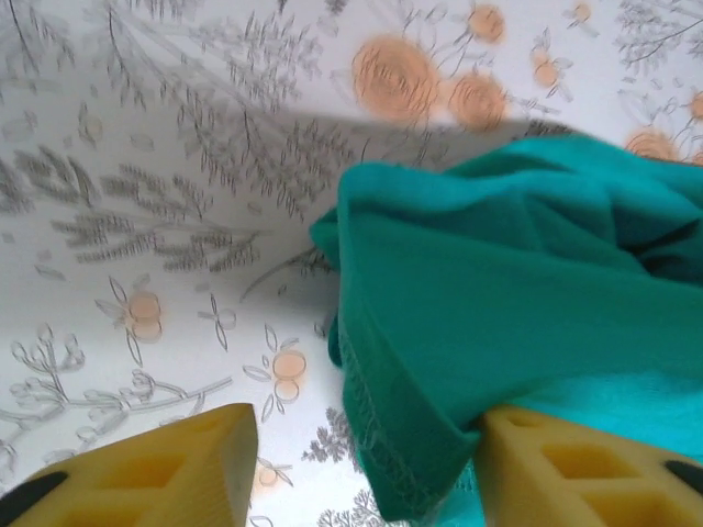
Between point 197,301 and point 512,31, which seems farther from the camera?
point 512,31

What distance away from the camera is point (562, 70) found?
0.212m

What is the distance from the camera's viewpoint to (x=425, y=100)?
191 mm

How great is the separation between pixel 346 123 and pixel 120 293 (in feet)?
0.362

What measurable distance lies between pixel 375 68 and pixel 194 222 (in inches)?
3.95

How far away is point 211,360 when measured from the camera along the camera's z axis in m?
0.161

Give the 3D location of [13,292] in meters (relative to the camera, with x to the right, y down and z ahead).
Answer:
(-0.117, 0.010, 0.145)

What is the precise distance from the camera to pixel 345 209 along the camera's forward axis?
14.3 centimetres

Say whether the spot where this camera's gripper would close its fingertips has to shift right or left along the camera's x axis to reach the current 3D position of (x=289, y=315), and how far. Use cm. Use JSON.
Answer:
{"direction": "left", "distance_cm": 2.8}

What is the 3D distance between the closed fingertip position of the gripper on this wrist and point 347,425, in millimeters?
86

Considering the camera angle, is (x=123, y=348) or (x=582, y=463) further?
(x=123, y=348)

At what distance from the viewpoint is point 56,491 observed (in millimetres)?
60

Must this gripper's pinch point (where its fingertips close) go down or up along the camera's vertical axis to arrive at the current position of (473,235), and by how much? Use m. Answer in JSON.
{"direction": "up", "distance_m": 0.045}

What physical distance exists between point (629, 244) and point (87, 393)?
224 mm

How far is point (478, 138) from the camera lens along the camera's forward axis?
0.197 metres

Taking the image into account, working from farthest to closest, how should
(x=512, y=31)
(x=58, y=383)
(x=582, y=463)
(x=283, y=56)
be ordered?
(x=512, y=31), (x=283, y=56), (x=58, y=383), (x=582, y=463)

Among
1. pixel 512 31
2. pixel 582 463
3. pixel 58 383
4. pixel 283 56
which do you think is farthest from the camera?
pixel 512 31

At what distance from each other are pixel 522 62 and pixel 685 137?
0.354ft

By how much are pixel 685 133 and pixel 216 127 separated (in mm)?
245

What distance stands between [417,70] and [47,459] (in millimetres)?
207

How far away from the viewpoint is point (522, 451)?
0.068m

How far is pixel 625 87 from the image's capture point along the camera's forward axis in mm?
222

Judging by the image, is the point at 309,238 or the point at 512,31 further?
the point at 512,31

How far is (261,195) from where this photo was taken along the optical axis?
0.555ft

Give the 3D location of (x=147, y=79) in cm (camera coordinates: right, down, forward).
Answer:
(-7.8, -6.9, 15.9)

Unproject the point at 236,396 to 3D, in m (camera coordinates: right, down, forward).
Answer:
(-0.045, 0.051, 0.163)

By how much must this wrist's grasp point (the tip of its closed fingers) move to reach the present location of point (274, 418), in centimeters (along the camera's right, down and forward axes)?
(-3.3, 2.6, 7.3)
